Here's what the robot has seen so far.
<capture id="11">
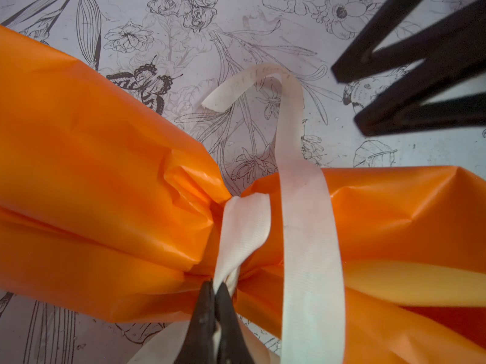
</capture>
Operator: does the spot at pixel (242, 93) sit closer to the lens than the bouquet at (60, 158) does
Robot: no
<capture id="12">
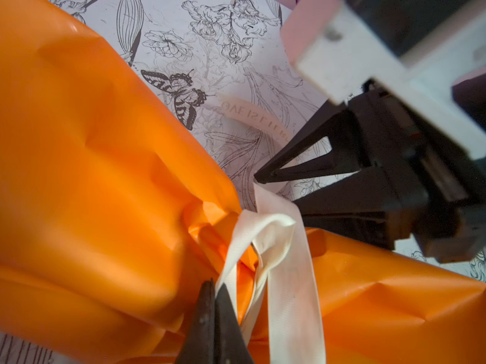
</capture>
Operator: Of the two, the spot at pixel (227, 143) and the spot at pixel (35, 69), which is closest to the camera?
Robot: spot at pixel (35, 69)
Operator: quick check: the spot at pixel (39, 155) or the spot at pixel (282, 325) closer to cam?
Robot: spot at pixel (39, 155)
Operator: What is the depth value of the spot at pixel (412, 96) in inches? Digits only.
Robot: 3.1
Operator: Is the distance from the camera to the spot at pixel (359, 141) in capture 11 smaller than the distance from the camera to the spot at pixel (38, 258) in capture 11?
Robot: no
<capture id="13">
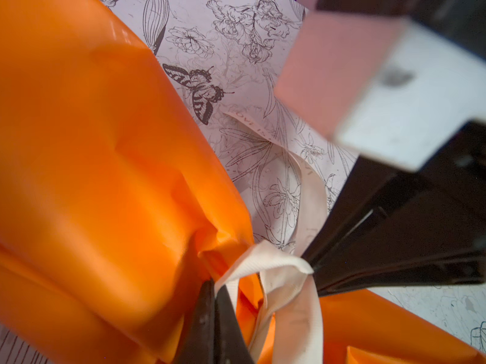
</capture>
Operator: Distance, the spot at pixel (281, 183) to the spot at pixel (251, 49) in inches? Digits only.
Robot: 8.2
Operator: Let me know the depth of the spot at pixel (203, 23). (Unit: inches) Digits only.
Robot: 11.5
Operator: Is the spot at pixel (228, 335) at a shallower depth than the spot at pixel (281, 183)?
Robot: yes
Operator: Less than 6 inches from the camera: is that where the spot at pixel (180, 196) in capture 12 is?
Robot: yes
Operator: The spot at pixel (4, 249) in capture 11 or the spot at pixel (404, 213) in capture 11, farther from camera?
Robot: spot at pixel (404, 213) in capture 11
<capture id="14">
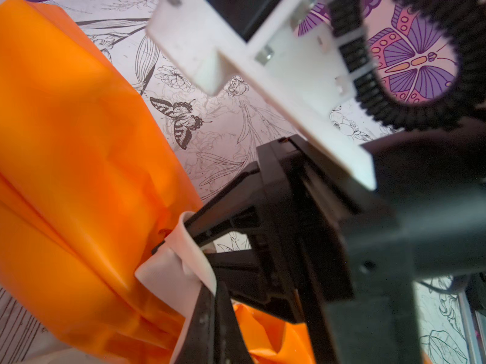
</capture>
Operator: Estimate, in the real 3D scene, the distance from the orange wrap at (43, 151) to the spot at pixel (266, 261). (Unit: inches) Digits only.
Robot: 4.7
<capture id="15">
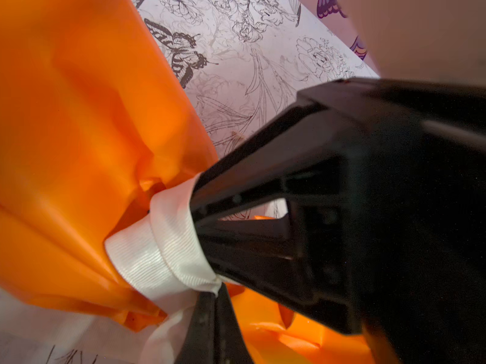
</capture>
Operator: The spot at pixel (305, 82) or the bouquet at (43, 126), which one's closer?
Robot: bouquet at (43, 126)
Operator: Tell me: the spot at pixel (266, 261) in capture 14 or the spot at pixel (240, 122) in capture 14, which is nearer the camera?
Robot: spot at pixel (266, 261) in capture 14
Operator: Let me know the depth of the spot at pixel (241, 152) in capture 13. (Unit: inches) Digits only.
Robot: 8.6
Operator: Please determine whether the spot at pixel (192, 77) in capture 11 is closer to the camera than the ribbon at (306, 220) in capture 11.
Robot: no
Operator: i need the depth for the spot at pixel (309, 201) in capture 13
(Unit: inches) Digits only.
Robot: 8.8
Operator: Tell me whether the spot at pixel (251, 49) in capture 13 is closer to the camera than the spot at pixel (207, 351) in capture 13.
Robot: no
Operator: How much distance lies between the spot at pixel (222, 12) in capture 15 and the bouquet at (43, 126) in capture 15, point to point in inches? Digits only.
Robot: 12.3
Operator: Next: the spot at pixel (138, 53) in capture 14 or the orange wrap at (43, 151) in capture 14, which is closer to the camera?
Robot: orange wrap at (43, 151) in capture 14
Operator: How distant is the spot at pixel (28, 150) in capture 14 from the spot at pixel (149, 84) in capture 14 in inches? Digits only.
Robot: 9.0
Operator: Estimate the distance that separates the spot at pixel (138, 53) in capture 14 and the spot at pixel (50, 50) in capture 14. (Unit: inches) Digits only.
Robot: 9.4
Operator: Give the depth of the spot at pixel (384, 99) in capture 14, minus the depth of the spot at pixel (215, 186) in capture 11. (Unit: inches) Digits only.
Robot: -1.6
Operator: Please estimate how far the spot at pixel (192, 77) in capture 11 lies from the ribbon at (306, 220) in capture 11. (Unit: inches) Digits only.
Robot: 8.1
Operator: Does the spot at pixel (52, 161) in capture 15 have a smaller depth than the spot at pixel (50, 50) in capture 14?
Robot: yes
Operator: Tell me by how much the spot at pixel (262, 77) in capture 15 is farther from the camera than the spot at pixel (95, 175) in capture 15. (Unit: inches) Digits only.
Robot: 7.8
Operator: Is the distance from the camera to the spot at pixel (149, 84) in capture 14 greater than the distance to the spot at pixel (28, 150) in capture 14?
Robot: yes
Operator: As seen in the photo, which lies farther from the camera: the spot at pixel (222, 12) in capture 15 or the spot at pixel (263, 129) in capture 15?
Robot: spot at pixel (222, 12) in capture 15
